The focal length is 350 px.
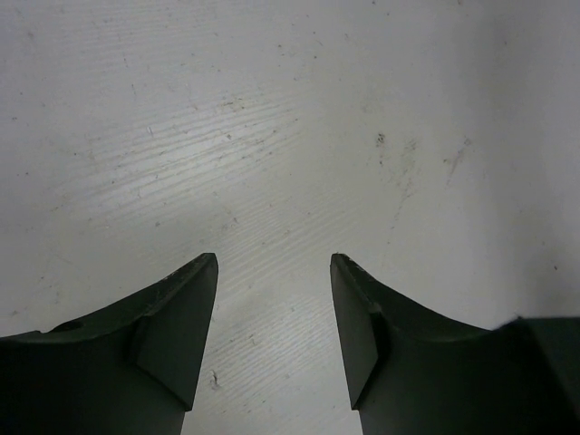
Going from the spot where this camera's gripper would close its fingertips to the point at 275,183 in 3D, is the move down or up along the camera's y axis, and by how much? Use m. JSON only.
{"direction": "up", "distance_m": 0.041}

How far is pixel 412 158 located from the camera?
277 mm

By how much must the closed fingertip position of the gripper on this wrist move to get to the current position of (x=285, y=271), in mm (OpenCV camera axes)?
(6, 14, 73)

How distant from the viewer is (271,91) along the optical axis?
0.228 m

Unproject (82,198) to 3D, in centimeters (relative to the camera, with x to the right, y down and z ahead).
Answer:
(-10.1, -1.2, 17.7)

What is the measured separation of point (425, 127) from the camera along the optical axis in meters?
0.286

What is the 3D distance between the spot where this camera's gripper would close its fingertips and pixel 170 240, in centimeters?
7.3

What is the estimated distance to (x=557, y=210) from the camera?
361 mm

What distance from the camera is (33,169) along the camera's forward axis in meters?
0.169

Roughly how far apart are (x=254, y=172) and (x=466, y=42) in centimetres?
24.8

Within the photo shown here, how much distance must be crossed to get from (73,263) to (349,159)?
181 mm

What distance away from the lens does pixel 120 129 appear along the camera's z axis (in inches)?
7.38

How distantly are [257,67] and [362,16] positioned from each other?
10.4 cm

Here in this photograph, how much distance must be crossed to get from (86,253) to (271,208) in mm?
105

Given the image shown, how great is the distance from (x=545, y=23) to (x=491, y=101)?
5.67 inches

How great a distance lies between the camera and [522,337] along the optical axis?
0.118 feet

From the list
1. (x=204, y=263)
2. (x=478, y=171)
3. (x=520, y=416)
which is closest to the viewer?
(x=520, y=416)

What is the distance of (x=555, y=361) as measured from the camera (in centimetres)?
3.2

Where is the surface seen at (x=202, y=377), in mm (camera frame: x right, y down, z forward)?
(-45, 86, 196)

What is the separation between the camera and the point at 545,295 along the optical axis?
0.341 meters

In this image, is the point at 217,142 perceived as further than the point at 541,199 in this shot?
No

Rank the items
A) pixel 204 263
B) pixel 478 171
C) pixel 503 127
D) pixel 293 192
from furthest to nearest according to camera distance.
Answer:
pixel 503 127 > pixel 478 171 > pixel 293 192 > pixel 204 263

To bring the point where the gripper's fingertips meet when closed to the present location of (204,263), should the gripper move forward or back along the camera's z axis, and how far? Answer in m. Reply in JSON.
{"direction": "back", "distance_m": 0.018}

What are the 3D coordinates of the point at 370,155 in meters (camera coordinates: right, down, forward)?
(0.064, -0.049, 0.259)

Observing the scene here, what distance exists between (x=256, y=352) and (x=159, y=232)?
0.090 m

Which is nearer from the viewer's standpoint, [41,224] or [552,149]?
[41,224]

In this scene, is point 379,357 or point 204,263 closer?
point 379,357
